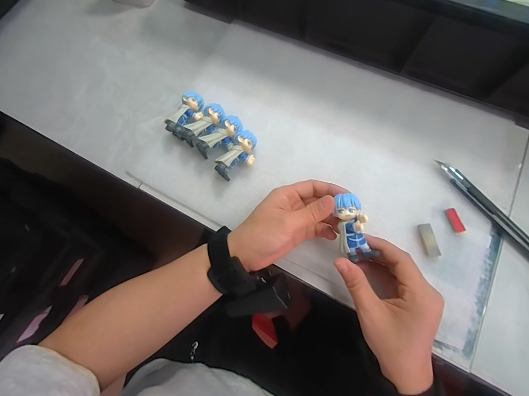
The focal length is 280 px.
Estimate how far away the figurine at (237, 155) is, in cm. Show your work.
Endpoints: (255, 137), (221, 176)
Real size: about 6.3 cm
Size in the image = sqrt((255 - 221)^2 + (176 - 137)^2) = 52 px
Depth = focal length * real size / size in the image = 280 * 6.3 / 52 = 33.9 cm
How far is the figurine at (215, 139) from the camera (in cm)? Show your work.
Endpoints: (199, 152), (240, 120)
Real size: about 6.4 cm
Size in the image = sqrt((240 - 199)^2 + (152 - 120)^2) = 52 px
Depth = focal length * real size / size in the image = 280 * 6.4 / 52 = 34.5 cm
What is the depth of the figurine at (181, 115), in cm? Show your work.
Endpoints: (198, 94), (171, 132)
Real size: about 6.0 cm
Size in the image = sqrt((198 - 171)^2 + (132 - 94)^2) = 47 px
Depth = focal length * real size / size in the image = 280 * 6.0 / 47 = 35.7 cm
